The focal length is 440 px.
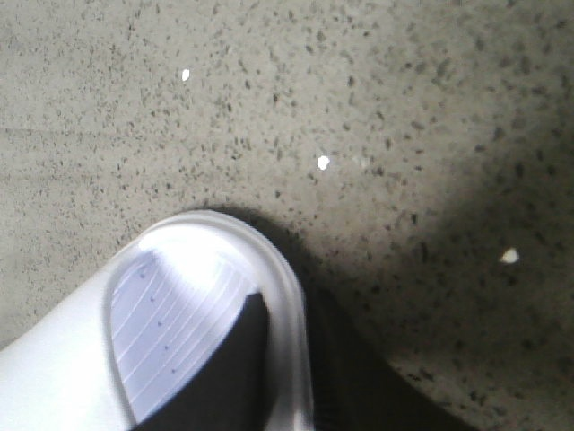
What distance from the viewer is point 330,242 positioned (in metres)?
0.124

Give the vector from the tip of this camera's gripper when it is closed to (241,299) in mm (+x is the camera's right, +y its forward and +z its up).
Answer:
(-15, 16, 4)

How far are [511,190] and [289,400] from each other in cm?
6.8

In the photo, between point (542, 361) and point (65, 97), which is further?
point (65, 97)

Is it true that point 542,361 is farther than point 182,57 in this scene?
No

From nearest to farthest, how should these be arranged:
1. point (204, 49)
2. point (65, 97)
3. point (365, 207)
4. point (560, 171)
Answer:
point (560, 171)
point (365, 207)
point (204, 49)
point (65, 97)

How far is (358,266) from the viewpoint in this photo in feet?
0.389

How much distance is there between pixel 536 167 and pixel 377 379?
54 millimetres

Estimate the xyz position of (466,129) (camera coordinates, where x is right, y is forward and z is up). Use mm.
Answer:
(39, 99, 17)

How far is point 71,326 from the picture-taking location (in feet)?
0.499

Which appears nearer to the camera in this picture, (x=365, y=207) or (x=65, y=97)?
(x=365, y=207)

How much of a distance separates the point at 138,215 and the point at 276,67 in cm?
9.2

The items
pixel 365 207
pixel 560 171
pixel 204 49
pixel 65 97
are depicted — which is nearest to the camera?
pixel 560 171

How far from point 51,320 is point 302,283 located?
103 millimetres

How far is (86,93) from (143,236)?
3.62 inches

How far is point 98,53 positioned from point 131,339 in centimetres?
12.4

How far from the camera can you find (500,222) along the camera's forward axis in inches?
3.76

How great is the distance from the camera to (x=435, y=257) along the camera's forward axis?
105 mm

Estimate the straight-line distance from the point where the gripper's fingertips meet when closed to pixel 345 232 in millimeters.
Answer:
29

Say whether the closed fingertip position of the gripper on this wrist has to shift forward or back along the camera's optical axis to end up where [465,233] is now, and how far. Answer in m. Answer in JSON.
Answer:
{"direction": "back", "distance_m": 0.017}

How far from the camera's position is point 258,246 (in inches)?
5.05

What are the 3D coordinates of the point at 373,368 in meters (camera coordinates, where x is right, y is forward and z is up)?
(0.015, 0.077, -0.028)

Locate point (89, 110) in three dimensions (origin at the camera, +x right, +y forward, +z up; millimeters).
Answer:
(-92, 203, 44)

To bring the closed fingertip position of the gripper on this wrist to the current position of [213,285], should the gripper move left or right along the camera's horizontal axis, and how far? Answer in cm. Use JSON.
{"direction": "left", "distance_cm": 2.5}

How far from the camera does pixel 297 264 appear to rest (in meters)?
0.132

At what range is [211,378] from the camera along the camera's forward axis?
0.249ft

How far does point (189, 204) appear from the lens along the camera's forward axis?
0.533ft
